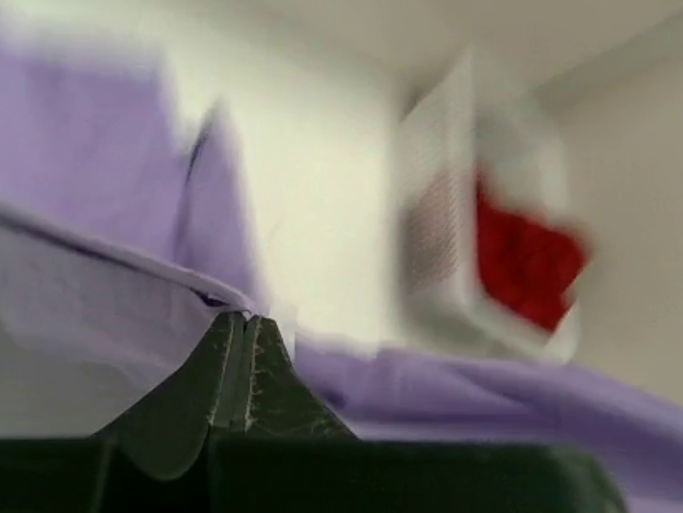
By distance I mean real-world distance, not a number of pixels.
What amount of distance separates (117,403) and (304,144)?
1.174 ft

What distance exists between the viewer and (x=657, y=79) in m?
0.912

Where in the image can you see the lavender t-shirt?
(52, 202)

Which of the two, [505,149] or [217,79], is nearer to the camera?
[217,79]

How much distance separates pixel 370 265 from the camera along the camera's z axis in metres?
0.755

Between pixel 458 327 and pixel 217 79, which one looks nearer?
pixel 217 79

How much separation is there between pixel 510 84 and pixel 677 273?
0.327 meters

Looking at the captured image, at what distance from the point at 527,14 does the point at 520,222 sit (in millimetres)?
263

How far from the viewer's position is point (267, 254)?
2.064 feet

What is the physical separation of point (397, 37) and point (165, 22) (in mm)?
293

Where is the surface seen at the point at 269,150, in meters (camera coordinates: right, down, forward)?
(-0.075, -0.108, 0.667)

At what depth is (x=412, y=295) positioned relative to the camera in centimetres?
75.9

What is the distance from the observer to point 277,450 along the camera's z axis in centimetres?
3.4

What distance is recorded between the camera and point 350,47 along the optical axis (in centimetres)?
77.4

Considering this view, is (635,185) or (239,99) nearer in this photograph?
(239,99)

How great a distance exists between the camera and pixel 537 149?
0.986 m

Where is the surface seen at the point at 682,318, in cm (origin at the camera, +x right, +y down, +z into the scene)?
(40.0, 7.4, 81.6)

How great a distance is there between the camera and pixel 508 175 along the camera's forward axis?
3.272 feet
